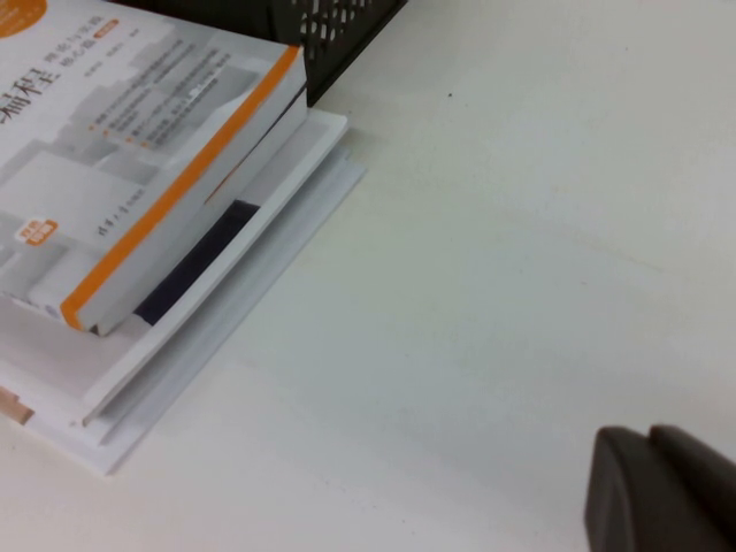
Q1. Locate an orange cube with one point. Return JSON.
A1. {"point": null}

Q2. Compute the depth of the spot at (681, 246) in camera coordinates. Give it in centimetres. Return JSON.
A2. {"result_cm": 35.3}

